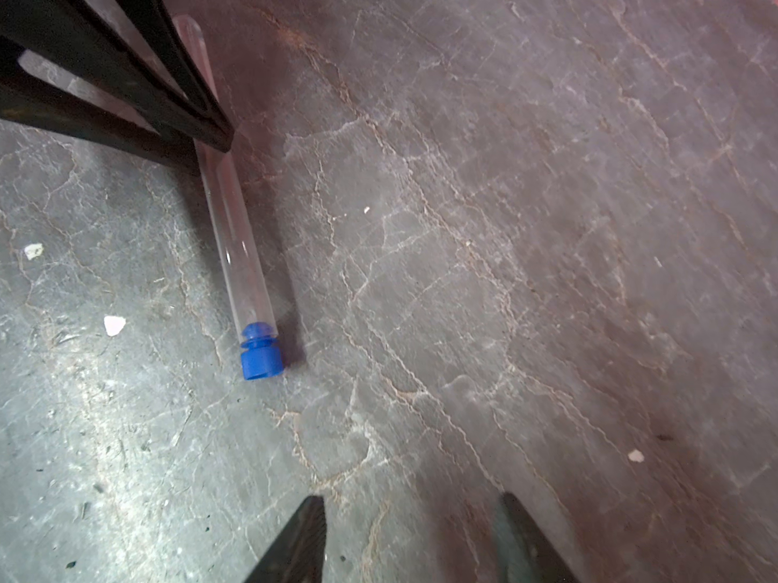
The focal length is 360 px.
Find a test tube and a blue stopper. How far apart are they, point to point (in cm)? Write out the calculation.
Test tube: at (240, 262), depth: about 16.9 cm
Blue stopper: at (262, 356), depth: about 14.8 cm
Gap in the image plane: about 4.3 cm
Depth gap = 16.9 - 14.8 = 2.1 cm
Total distance = sqrt(gap in the image plane^2 + depth gap^2) = sqrt(4.3^2 + 2.1^2) = 4.8 cm
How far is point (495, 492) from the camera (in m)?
0.16
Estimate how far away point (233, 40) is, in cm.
20.0
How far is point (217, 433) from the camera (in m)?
0.15
